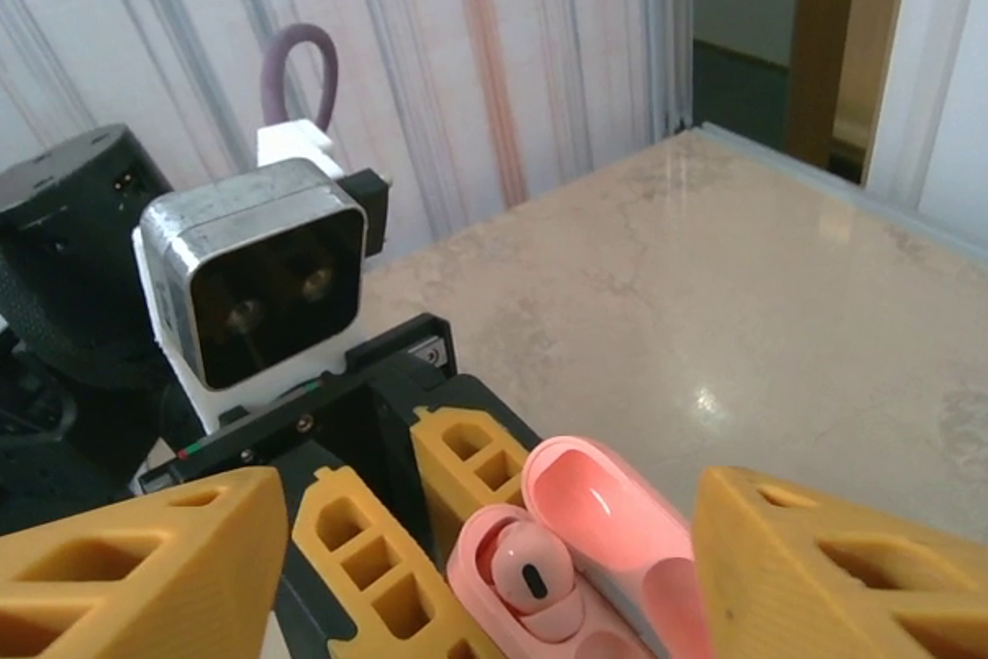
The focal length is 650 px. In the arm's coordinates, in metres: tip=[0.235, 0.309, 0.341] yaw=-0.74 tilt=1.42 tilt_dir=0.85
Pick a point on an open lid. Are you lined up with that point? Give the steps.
Open lid: pixel (607, 512)
Spot straight below the gripper: (528, 634)
Error right in the picture ~ 0.018 m
Error up in the picture ~ 0.020 m
Picture right, in the arm's axes = (cos(yaw), sin(yaw)) = (cos(-0.74), sin(-0.74)) = (0.738, -0.674)
Picture up, in the arm's axes = (-sin(yaw), cos(yaw)) = (0.674, 0.738)
Move = error right * picture right + error up * picture up = 0.018 * (0.738, -0.674) + 0.020 * (0.674, 0.738) = (0.027, 0.003) m
Target = tip + move = (0.235, 0.309) + (0.027, 0.003) = (0.262, 0.312) m
Length of the move = sqrt(0.027**2 + 0.003**2) = 0.027 m
Lined up (within 0.02 m)? 0.027 >= 0.02, so no
